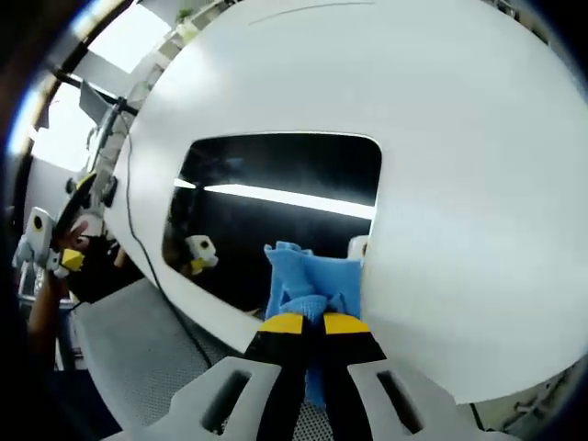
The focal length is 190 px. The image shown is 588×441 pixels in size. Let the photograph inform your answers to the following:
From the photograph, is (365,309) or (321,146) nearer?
(365,309)

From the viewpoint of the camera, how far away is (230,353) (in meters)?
0.151

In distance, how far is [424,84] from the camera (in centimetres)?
12.3

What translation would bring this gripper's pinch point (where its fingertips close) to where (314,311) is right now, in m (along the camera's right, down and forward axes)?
(-0.005, -0.006, -0.027)

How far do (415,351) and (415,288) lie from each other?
0.053m

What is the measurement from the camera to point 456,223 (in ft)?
0.353

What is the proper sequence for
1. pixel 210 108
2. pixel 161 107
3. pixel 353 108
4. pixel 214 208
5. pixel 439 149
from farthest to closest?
pixel 161 107 → pixel 210 108 → pixel 214 208 → pixel 353 108 → pixel 439 149

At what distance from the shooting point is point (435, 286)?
0.355 ft

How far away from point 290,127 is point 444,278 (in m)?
0.177

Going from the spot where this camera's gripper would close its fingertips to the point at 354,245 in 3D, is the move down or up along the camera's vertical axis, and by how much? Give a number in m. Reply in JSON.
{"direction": "up", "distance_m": 0.041}

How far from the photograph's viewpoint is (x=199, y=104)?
22.5 cm

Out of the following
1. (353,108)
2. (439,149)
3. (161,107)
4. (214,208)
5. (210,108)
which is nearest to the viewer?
(439,149)

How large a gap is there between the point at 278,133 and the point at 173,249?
17.5 cm

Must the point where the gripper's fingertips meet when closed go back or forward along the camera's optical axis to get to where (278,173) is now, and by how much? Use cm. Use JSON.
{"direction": "forward", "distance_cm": 2.6}

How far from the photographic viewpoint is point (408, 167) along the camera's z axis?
124mm

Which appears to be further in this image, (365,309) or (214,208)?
(214,208)

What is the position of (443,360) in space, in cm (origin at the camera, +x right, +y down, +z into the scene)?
(11.1, 10.8, 9.4)

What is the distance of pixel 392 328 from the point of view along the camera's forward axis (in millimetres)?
114

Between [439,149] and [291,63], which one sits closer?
[439,149]

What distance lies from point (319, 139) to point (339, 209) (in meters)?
0.061

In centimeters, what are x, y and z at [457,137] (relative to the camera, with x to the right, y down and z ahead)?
(12.8, -7.3, 11.1)

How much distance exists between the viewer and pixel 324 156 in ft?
0.466

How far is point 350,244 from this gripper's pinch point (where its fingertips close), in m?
0.046

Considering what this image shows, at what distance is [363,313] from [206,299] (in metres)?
0.148

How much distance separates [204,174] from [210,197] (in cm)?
3.2

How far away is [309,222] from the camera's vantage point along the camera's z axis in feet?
0.457

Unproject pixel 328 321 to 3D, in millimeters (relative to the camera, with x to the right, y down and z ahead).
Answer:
(14, 52, 94)
